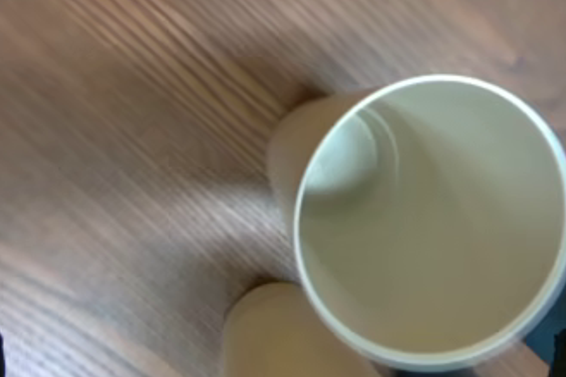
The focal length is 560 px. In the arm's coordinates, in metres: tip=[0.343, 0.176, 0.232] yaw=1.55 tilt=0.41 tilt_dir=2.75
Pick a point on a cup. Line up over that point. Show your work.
Cup: pixel (403, 257)
Where the gripper would land: (217, 173)
Error right in the image ≈ 0.082 m
Error up in the image ≈ -0.028 m
Image right, in the arm's axes = (cos(yaw), sin(yaw)) = (cos(1.55), sin(1.55)) = (0.021, 1.000)
Image up, in the arm's axes = (-sin(yaw), cos(yaw)) = (-1.000, 0.021)
Move = error right · image right + error up · image up = 0.082 · (0.021, 1.000) + (-0.028) · (-1.000, 0.021) = (0.030, 0.081) m
Goal = tip + move = (0.343, 0.176) + (0.030, 0.081) = (0.373, 0.257) m
Distance to move = √(0.030² + 0.081²) = 0.086 m
Already lined up (within 0.02 m)? 0.086 ≥ 0.02, so no
